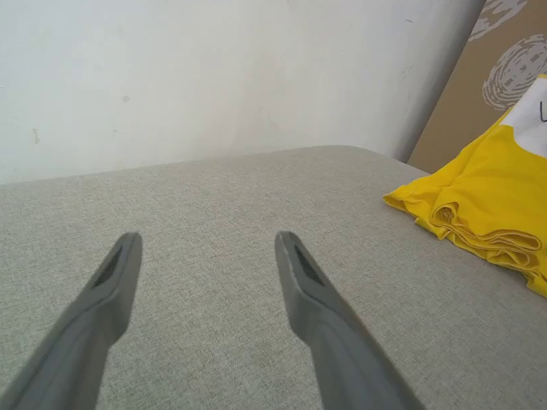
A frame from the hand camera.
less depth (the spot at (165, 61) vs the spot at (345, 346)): the spot at (345, 346)
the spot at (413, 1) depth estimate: 78 centimeters
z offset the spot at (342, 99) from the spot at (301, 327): 71 centimeters
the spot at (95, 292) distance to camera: 7 centimeters
